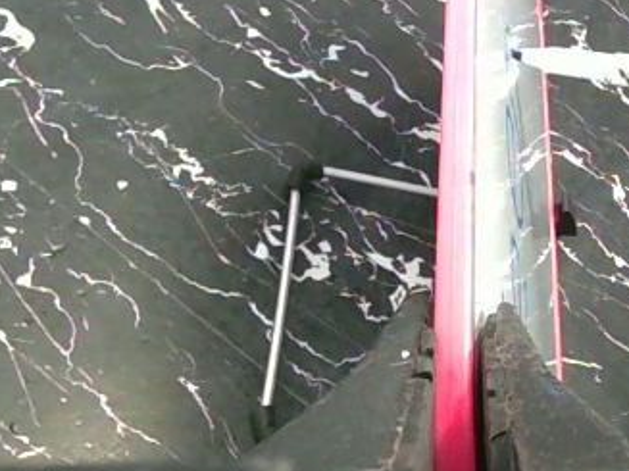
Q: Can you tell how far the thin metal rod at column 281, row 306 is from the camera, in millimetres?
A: About 414 mm.
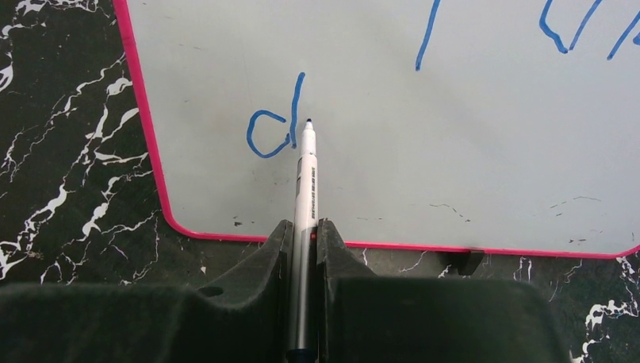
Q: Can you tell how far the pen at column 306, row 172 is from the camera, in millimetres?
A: About 160 mm.
